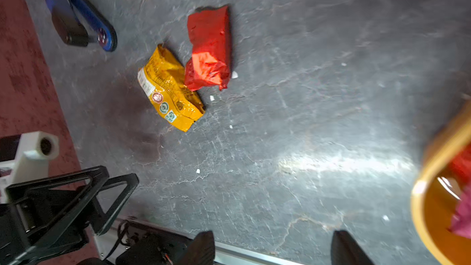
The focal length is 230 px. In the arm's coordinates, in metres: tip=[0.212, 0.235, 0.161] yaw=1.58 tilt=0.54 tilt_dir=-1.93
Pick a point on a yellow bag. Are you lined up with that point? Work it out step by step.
Yellow bag: pixel (178, 105)
Where the gripper would land: (346, 134)
Error right in the image ≈ -0.212 m
Error up in the image ≈ 0.008 m
Image right, in the arm's axes = (cos(yaw), sin(yaw)) = (cos(1.58), sin(1.58)) = (-0.009, 1.000)
Image up, in the arm's axes = (-sin(yaw), cos(yaw)) = (-1.000, -0.009)
Move = error right · image right + error up · image up = -0.212 · (-0.009, 1.000) + 0.008 · (-1.000, -0.009) = (-0.006, -0.212) m
Target = tip + move = (0.212, 0.235) + (-0.006, -0.212) = (0.206, 0.023) m
Distance to move = √((-0.006)² + (-0.212)²) = 0.212 m
Lined up (within 0.02 m)? 0.212 ≥ 0.02, so no
